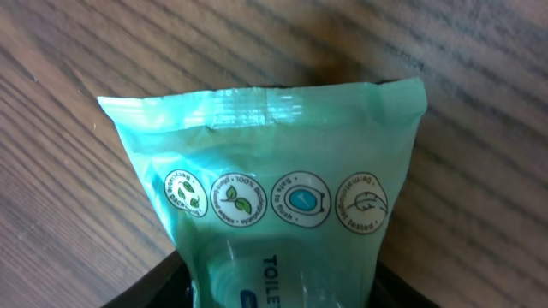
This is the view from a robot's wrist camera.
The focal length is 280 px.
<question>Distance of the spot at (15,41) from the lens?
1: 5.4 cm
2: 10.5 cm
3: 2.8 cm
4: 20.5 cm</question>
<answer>2</answer>
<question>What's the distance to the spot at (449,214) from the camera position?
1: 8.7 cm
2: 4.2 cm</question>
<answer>1</answer>
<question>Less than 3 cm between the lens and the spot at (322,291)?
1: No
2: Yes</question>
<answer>1</answer>
